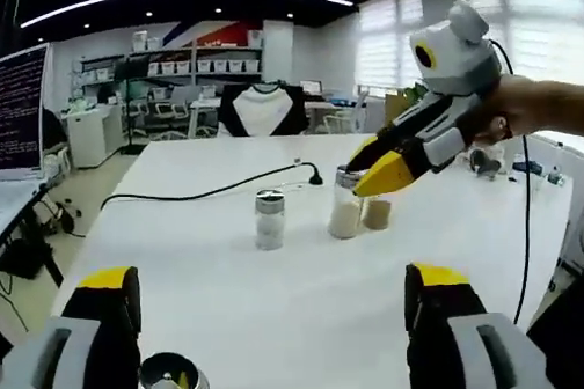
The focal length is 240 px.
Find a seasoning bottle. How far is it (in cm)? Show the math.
Location: (348, 205)
Edges: (334, 201), (362, 205)
Span in the image = √((362 − 334)² + (205 − 201)²) = 28 px
Physical span ≈ 4.8 cm
Depth = focal length × physical span / span in the image = 240 × 4.8 / 28 = 41.1 cm
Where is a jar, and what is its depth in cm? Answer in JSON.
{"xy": [378, 205], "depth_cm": 42.4}
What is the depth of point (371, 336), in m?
0.211
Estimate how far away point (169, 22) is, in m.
4.328
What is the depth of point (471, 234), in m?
0.377
